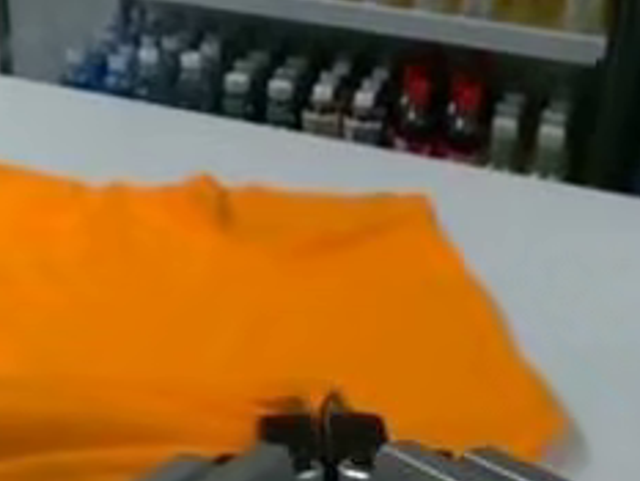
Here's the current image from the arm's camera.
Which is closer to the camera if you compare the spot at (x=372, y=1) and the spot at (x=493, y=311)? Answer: the spot at (x=493, y=311)
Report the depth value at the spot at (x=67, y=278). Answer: about 47.3 centimeters
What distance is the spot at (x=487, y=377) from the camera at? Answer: about 42.1 centimeters
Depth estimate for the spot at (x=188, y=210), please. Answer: about 54.2 centimeters
